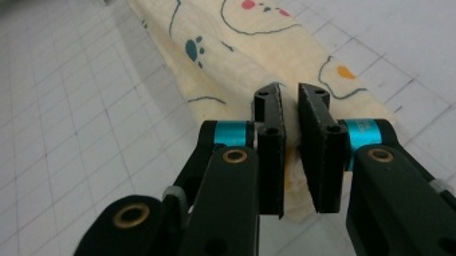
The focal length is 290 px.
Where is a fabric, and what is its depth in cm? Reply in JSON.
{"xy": [236, 46], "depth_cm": 17.4}
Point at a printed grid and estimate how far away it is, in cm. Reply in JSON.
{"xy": [91, 132], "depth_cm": 18.6}
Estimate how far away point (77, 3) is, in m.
0.286
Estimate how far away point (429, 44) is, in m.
0.141
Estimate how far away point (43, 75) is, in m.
0.238
